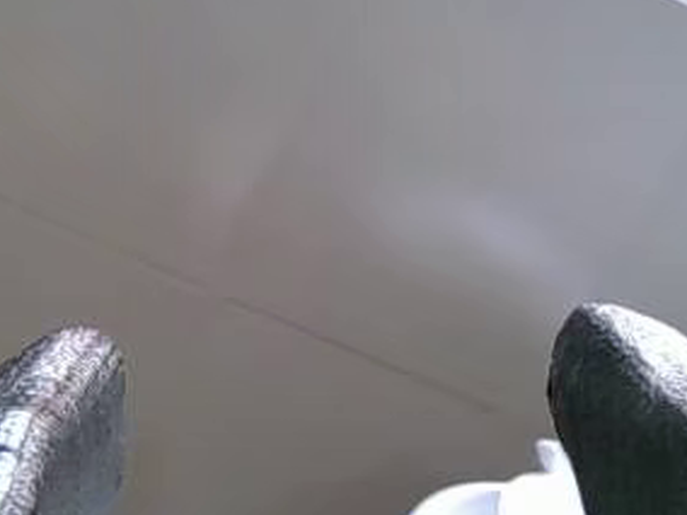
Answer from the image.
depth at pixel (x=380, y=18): 48 centimetres
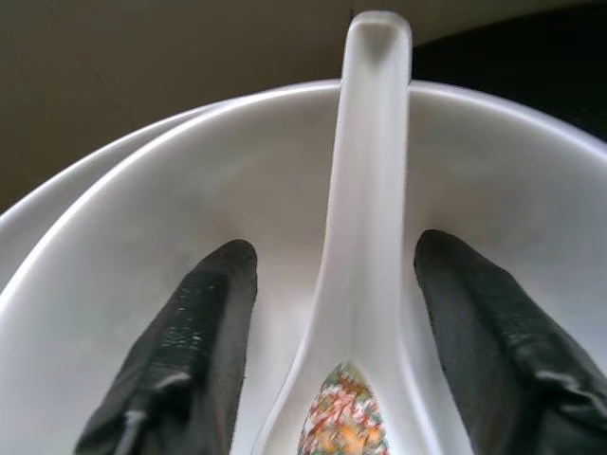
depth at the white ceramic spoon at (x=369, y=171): 9 centimetres
